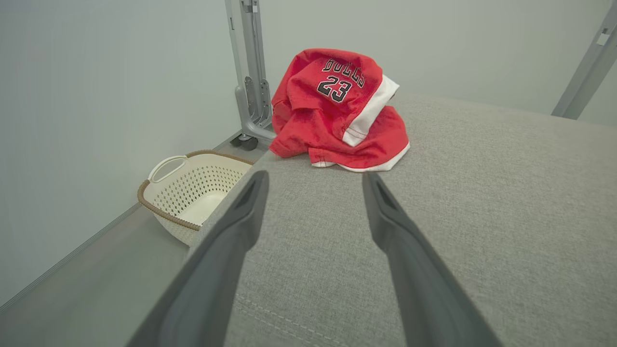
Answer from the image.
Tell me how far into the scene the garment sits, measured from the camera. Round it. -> It's 12 inches away.
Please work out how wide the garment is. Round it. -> Probably around 7 inches.
